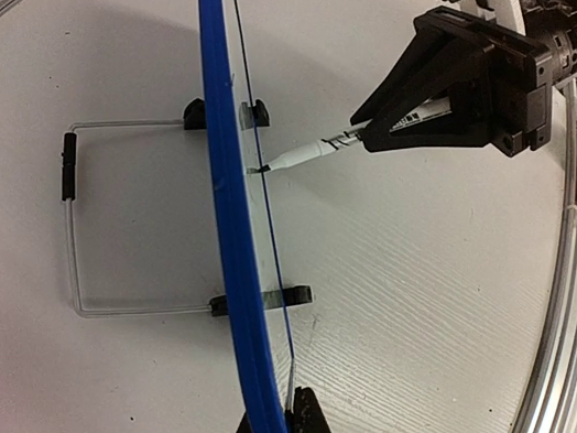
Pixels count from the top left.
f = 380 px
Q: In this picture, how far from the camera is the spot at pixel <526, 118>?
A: 6.5 in
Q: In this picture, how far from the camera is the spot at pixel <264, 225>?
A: 11.6 in
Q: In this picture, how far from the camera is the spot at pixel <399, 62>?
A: 7.8 in
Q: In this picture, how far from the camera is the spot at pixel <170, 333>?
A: 9.8 in
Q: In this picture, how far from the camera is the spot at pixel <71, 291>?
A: 9.4 in
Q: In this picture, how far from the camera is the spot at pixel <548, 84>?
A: 6.1 in
